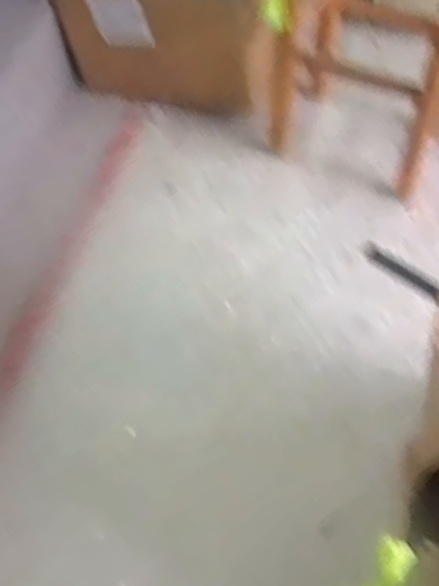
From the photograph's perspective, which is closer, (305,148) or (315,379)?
(315,379)

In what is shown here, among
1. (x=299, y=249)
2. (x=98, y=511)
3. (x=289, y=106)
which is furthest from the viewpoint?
(x=289, y=106)

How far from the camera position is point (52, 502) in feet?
3.77

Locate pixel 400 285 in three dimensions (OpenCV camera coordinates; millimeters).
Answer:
(304, -13, 1359)

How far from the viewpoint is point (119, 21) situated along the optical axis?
4.922ft

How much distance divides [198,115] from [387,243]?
49.2cm

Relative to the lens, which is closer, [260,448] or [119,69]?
[260,448]

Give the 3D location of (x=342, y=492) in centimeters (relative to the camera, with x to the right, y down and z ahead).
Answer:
(17.3, 27.9, 113.2)

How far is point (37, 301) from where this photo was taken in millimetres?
1344

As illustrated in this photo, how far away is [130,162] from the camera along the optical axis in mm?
1568

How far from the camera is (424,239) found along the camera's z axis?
56.40 inches

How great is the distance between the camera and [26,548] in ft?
3.67

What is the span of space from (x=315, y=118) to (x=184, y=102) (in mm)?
266

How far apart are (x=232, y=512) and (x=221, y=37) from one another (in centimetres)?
85.0

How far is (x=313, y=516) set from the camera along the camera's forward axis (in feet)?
3.67

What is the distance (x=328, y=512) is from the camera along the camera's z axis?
44.00 inches

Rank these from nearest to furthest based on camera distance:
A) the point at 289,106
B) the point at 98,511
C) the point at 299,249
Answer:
the point at 98,511 < the point at 299,249 < the point at 289,106

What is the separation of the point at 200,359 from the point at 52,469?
26.9 centimetres

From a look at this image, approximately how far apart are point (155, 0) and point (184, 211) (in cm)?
37.5

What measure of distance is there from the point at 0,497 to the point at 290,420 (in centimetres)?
42.7

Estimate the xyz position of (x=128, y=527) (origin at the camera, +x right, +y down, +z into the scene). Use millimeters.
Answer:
(-125, 322, 1120)

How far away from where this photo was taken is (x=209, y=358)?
1.25 metres
